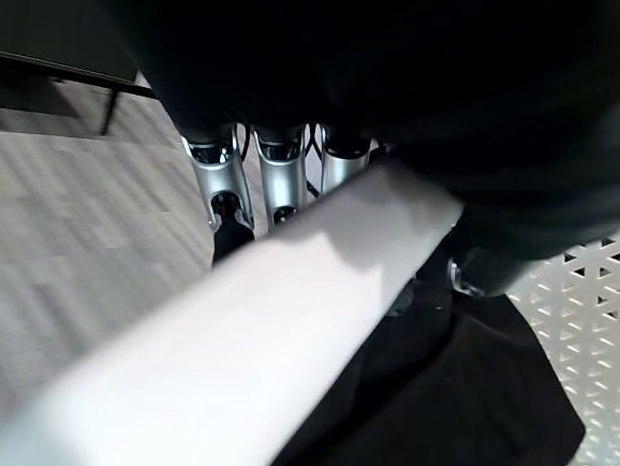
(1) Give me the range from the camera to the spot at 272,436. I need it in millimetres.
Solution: 58 mm
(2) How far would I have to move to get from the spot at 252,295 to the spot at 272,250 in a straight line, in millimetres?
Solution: 10 mm
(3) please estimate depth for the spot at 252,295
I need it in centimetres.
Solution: 6.4 cm
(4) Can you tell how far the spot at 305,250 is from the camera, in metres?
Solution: 0.070 m
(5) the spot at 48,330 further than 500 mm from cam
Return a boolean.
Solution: true
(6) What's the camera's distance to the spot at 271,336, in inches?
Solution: 2.5 in
